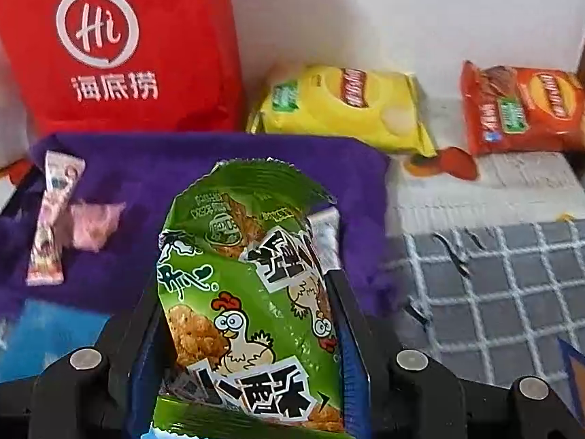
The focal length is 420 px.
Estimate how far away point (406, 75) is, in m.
0.46
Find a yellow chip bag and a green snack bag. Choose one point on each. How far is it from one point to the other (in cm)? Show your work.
Yellow chip bag: at (343, 105), depth ≈ 41.1 cm
Green snack bag: at (252, 310), depth ≈ 8.6 cm
Gap in the image plane ≈ 13.5 cm
Depth gap = 41.1 - 8.6 = 32.5 cm
Straight-line distance = √(gap in the image plane² + depth gap²) = √(13.5² + 32.5²) = 35.2 cm
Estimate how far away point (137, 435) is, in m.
0.07
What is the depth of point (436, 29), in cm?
42.7
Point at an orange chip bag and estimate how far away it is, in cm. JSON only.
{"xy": [527, 109], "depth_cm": 38.8}
